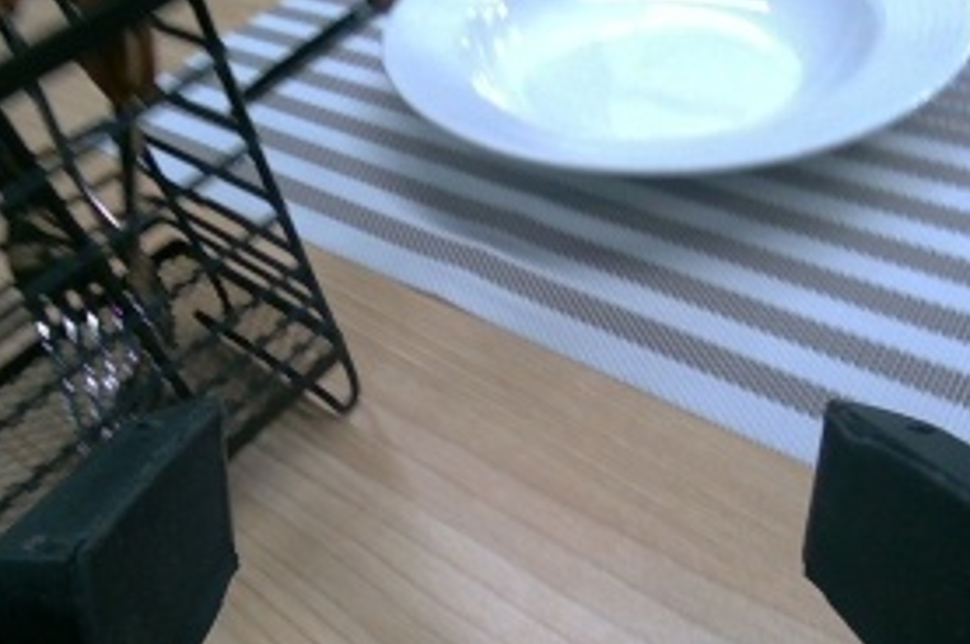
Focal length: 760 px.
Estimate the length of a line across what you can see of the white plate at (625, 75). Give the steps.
Real span ≈ 18.3 cm
Edge pixels: (390, 77), (950, 77)
Apparent span = 950 − 390 = 560 px
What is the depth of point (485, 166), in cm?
29.6
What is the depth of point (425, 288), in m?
0.26
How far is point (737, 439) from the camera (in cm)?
20.4
